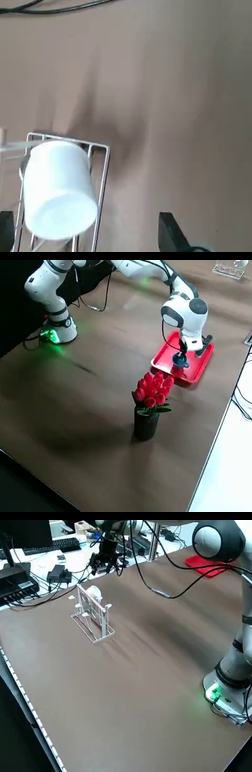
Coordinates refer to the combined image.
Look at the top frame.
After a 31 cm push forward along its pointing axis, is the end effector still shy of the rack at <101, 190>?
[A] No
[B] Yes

[A] No

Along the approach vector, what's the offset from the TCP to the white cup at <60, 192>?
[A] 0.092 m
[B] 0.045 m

[B] 0.045 m

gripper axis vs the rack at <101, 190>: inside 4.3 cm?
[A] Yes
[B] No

[B] No

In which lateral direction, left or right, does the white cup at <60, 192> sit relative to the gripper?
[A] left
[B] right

[A] left

